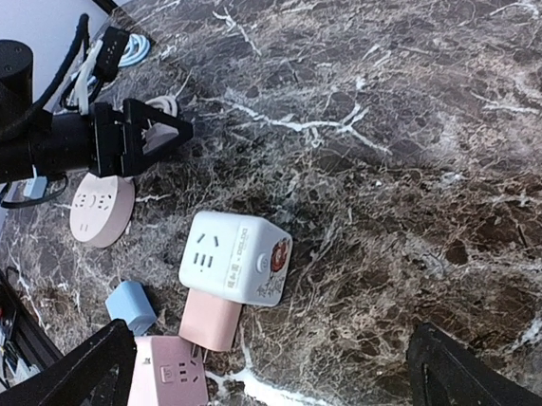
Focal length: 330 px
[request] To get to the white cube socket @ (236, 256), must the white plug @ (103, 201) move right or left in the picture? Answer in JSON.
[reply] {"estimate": "right"}
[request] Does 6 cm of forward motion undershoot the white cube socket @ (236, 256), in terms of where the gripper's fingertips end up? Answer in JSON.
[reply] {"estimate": true}
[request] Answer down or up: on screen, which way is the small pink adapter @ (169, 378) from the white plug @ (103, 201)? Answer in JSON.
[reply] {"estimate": "down"}
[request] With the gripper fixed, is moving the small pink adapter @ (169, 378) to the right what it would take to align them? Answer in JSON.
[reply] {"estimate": true}
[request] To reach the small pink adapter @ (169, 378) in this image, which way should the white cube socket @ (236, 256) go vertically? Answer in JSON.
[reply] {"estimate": "down"}
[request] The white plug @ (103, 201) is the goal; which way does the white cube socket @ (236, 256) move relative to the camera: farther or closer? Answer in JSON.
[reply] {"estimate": "farther"}
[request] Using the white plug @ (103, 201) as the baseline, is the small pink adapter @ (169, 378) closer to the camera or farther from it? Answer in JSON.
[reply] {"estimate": "closer"}
